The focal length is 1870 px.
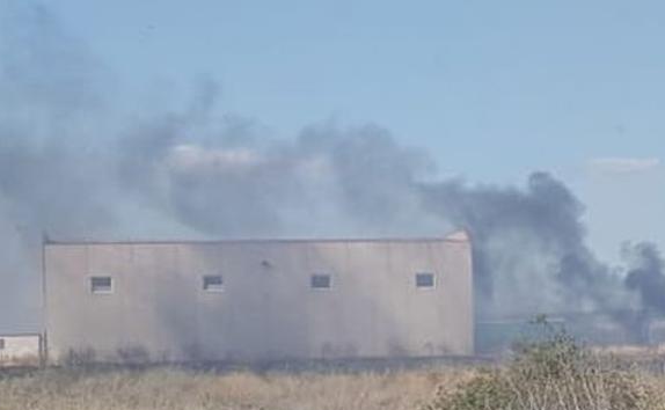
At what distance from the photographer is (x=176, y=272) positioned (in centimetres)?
7775

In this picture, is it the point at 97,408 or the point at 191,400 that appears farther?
the point at 191,400

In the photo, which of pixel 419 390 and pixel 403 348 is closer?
pixel 419 390

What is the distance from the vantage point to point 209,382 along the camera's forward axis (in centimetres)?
6012

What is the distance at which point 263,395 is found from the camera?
176ft

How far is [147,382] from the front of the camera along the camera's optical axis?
188 ft

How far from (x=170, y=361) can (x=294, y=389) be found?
21.8 meters

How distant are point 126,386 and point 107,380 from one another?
14.2ft

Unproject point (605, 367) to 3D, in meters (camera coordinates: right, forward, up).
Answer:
(2.86, 19.97, -1.71)

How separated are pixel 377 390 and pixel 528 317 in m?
26.7

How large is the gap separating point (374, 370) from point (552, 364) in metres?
46.4

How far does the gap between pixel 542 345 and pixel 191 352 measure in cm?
5708

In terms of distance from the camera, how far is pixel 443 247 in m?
77.7

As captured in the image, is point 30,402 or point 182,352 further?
point 182,352

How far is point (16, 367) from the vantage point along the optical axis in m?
70.4

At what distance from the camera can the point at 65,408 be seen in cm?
3224

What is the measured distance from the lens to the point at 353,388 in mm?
51179

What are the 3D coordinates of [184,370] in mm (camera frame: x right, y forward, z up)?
(-5423, 68615, -6068)

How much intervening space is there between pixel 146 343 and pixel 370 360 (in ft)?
35.1

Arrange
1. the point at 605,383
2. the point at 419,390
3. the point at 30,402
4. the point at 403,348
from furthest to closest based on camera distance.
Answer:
the point at 403,348 → the point at 419,390 → the point at 30,402 → the point at 605,383

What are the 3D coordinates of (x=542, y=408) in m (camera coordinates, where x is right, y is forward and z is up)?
(2.04, 18.48, -1.98)

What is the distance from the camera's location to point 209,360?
75.1 metres

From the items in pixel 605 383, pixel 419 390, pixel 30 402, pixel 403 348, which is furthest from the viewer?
pixel 403 348
